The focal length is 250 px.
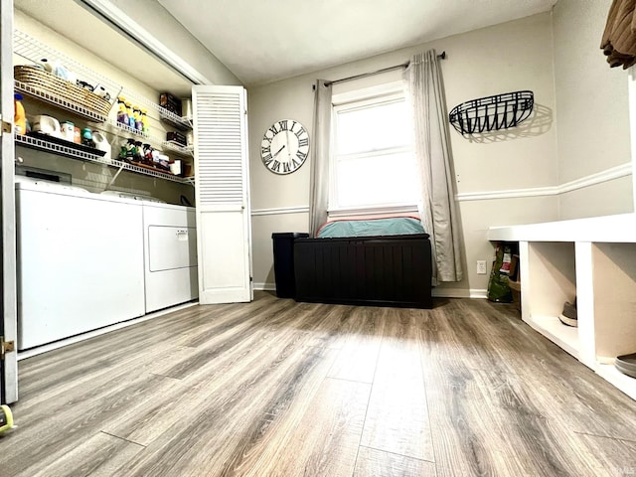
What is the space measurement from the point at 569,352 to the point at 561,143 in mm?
1669

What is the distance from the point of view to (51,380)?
3.11ft

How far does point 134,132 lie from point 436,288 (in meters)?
2.79

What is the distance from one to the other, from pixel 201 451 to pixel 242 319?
3.62 feet

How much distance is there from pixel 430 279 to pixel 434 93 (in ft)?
5.23

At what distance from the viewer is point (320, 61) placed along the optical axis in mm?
2447

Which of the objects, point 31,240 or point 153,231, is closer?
point 31,240

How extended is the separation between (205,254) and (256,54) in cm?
196

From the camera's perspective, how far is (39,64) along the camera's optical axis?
1.46 metres

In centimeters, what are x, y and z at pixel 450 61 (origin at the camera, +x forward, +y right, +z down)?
(216, 116, -155)

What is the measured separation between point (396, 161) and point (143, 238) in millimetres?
2228

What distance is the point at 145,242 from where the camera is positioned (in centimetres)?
176

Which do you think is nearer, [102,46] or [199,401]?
[199,401]

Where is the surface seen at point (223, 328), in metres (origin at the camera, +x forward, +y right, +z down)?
(1.49, -0.57, 0.54)

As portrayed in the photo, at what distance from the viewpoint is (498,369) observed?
93cm

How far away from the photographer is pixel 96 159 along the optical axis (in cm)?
171

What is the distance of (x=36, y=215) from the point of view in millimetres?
1215

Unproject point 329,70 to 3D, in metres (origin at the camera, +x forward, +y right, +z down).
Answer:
(2.54, 0.12, -1.73)

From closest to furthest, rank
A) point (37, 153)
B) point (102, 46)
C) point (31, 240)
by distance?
1. point (31, 240)
2. point (37, 153)
3. point (102, 46)

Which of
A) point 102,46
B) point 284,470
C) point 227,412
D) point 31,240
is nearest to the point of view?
point 284,470

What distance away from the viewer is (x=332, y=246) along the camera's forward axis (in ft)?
6.61

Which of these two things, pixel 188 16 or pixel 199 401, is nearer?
pixel 199 401

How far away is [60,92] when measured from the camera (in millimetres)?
1424
